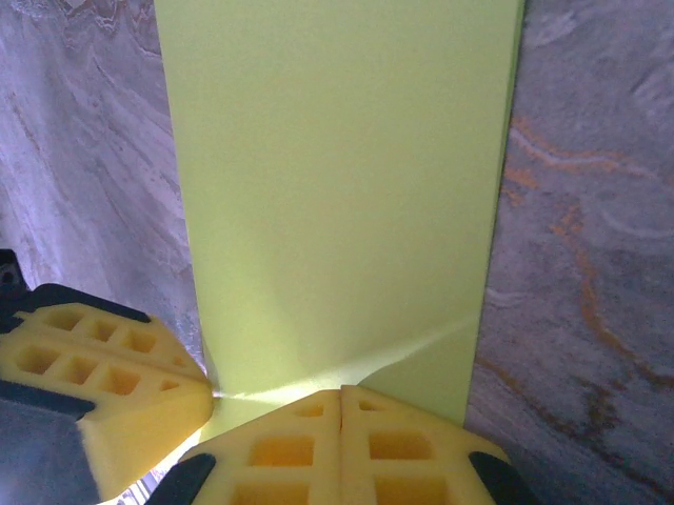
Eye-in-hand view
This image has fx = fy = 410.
(1) What is the distance between the camera and pixel column 433, row 79? Tell me briefly.
Solution: 6.1 cm, roughly.
(2) Not the pixel distance, the real one: how far is pixel column 268, row 294 from pixel column 319, row 230? Tell me briefly.
Solution: approx 3.0 cm
(3) Is pixel column 319, row 230 less than 4 cm from the camera?
Solution: No.
(4) In this picture, how far from the camera is pixel column 39, row 407? Tell me briefly.
Solution: The depth is 10.6 cm.
(5) Find which of pixel column 271, row 490 and pixel column 268, row 294 lies farther from the camera. Tell me briefly.
Solution: The more distant is pixel column 268, row 294.
(6) Tell me if pixel column 434, row 464 is nearer to the camera than 10 cm.
Solution: Yes.
(7) From the camera, how far is pixel column 282, row 423? Tell me briefly.
Solution: Maybe 7.4 cm.
